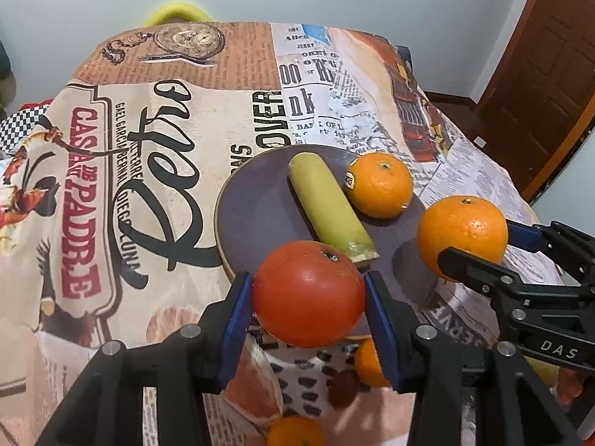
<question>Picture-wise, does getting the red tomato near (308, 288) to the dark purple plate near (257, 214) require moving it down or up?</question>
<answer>up</answer>
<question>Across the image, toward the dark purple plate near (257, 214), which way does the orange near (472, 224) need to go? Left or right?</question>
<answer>left</answer>
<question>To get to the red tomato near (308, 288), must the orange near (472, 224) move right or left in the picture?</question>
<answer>left</answer>
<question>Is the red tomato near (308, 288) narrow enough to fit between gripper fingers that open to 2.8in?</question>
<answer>Yes.</answer>
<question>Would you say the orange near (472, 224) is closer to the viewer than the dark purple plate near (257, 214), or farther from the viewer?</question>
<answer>closer</answer>
